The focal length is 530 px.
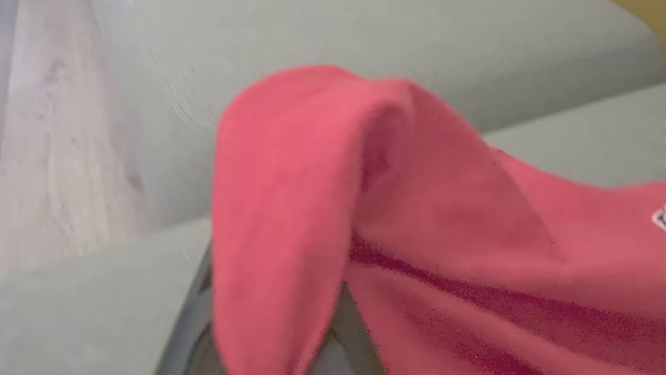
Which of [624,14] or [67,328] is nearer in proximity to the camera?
[67,328]

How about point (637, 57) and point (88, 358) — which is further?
point (637, 57)

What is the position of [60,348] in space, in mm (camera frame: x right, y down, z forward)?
(-117, 70, 214)

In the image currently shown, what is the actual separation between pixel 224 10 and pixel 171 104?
15.7 centimetres

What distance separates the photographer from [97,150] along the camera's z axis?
96.6cm

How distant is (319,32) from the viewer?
0.52 metres

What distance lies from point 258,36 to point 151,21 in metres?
0.18

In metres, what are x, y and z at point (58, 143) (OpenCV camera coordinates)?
(-0.544, -0.088, 0.981)

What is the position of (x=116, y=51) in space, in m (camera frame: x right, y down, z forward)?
(-0.300, -0.188, 0.691)

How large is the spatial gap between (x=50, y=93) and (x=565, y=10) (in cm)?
106.1

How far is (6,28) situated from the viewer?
1448mm

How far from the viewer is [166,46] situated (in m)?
0.55

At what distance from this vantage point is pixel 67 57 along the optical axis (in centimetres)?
129.0

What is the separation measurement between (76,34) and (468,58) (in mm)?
1278

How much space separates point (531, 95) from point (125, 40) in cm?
47.8

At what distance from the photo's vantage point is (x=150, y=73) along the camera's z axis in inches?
21.00

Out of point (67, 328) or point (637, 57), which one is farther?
point (637, 57)

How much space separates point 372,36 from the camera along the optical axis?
1.687 ft

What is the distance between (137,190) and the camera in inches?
34.55

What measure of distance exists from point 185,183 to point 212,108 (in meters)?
0.07

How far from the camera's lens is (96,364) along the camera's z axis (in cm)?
20.7
